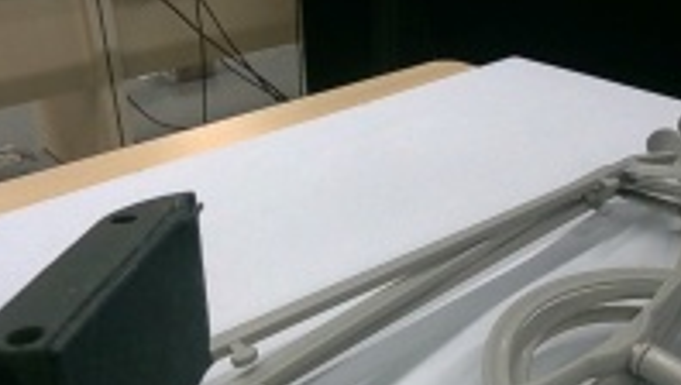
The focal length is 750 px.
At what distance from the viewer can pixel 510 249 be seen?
1.241ft

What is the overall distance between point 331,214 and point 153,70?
4.912 ft

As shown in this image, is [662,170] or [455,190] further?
[455,190]

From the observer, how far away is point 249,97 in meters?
2.17

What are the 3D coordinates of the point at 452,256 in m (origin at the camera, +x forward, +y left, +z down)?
(0.352, -0.054, 0.030)

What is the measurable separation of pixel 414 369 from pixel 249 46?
1745mm

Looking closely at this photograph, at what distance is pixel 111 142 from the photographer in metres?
1.86

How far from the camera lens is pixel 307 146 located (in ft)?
1.80

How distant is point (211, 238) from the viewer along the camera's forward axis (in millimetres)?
436

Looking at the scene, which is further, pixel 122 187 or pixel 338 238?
pixel 122 187

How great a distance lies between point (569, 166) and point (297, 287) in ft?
0.73

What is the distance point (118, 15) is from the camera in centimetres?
175.2

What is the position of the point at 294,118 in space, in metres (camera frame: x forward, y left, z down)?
(0.651, 0.038, -0.064)

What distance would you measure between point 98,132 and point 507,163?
5.109 feet

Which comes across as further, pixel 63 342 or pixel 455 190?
pixel 455 190

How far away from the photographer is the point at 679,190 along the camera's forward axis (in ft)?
1.31

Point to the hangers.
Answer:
(558, 338)

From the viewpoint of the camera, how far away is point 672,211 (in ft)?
1.37
